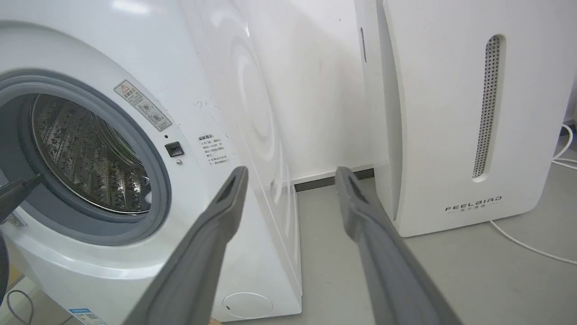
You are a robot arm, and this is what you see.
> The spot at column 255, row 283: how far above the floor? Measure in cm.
16.9
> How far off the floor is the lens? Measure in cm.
57.5
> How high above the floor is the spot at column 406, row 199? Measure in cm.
16.3
